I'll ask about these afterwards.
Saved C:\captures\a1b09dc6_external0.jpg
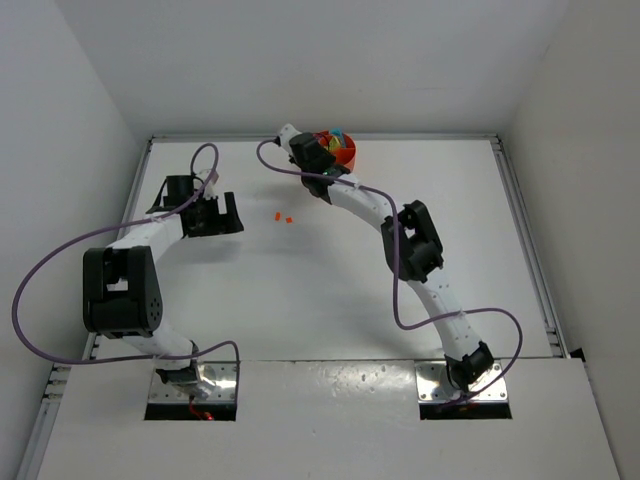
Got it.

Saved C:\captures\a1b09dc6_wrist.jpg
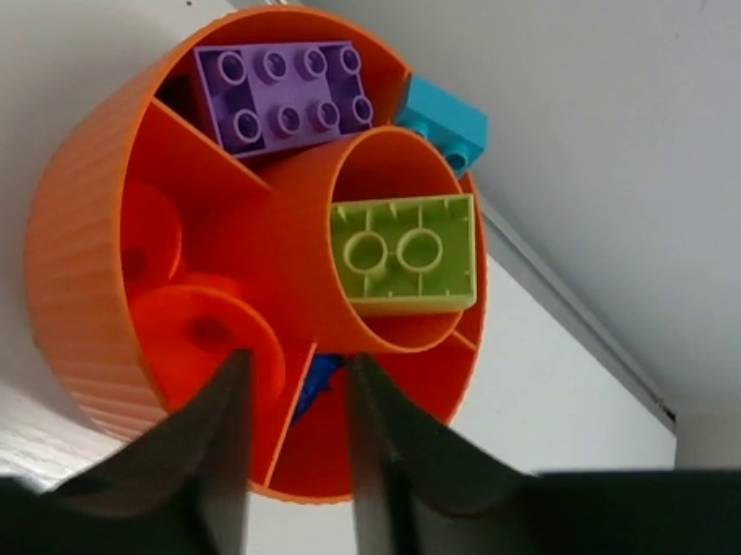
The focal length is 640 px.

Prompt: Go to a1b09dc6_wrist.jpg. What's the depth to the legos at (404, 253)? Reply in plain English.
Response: Somewhere near 189 mm.

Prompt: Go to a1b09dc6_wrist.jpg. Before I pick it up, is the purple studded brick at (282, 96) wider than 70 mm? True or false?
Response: false

